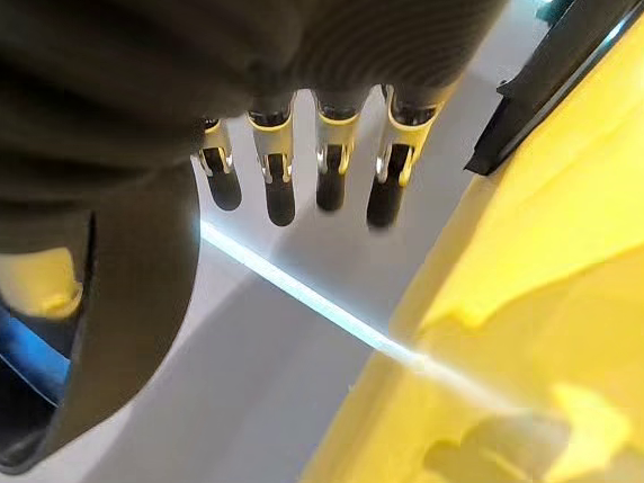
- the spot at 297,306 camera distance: 773 mm
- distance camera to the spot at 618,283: 117 mm
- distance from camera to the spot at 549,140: 288 mm
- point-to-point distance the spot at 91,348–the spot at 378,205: 130 mm
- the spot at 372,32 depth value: 56 mm
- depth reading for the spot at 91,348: 105 mm
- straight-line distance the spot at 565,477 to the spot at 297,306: 696 mm
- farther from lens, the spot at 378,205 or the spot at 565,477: The spot at 378,205
